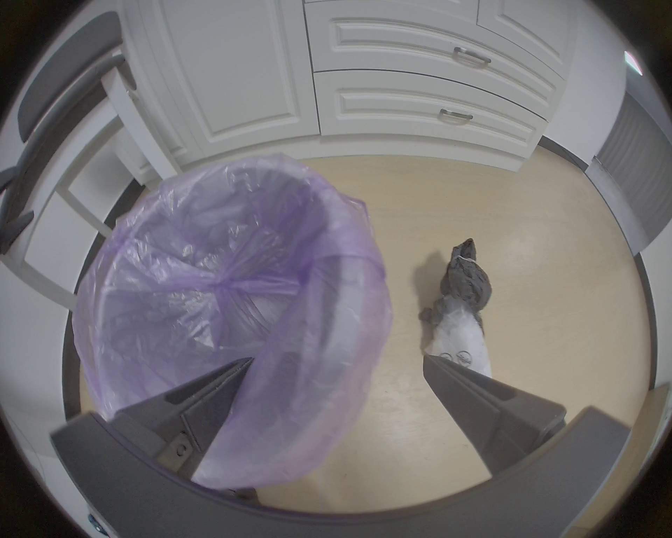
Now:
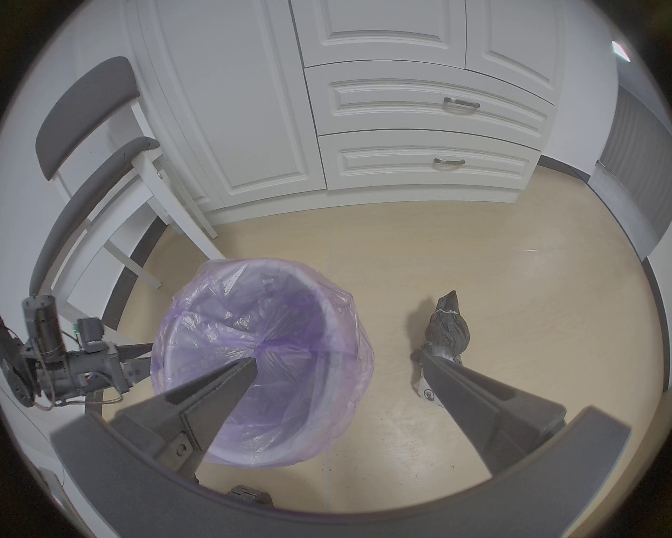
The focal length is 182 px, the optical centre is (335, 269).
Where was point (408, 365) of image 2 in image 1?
[417, 326]
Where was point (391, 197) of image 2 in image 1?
[390, 149]
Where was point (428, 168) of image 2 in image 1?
[433, 119]
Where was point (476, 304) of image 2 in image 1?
[486, 263]
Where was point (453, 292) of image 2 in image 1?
[469, 240]
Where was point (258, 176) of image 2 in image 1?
[243, 118]
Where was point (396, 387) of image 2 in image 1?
[404, 353]
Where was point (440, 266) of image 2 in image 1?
[446, 220]
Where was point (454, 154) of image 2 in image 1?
[462, 108]
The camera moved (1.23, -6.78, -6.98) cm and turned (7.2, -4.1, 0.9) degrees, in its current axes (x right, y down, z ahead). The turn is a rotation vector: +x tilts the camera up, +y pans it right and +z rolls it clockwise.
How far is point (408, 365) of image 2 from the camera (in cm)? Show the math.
Match in image 1: (417, 326)
Lens distortion: too large to triangulate
Depth: about 33.7 cm
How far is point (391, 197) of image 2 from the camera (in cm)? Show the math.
Match in image 1: (390, 149)
Lens distortion: too large to triangulate
Depth: about 61.2 cm
